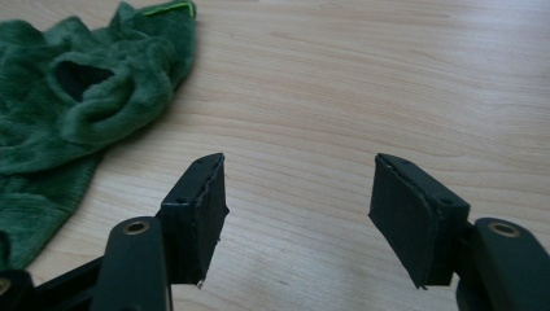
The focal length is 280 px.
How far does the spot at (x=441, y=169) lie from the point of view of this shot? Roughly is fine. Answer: Approx. 6 inches
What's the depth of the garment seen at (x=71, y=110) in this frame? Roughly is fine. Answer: Approx. 6 inches
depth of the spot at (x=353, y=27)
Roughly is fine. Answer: Approx. 9 inches
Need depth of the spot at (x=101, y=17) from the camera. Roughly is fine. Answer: Approx. 12 inches
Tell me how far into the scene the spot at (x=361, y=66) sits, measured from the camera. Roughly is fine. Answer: Approx. 8 inches
